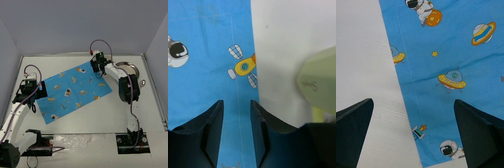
the pale yellow-green cup at 328,84 left or right of hand:
Right.
